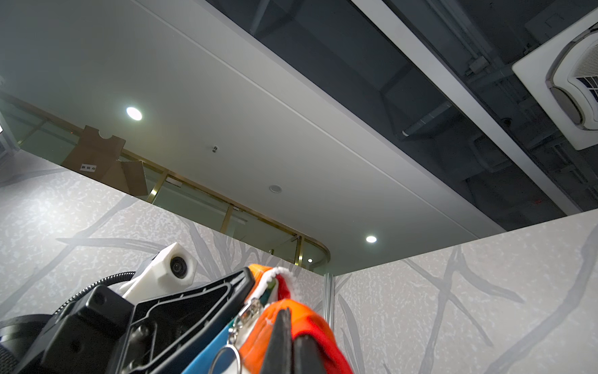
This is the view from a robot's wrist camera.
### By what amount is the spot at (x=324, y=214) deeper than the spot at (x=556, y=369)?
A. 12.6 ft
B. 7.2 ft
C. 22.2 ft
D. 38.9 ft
B

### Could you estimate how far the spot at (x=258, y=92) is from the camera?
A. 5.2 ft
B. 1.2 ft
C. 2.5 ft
A

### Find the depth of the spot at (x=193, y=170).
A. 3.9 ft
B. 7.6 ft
B

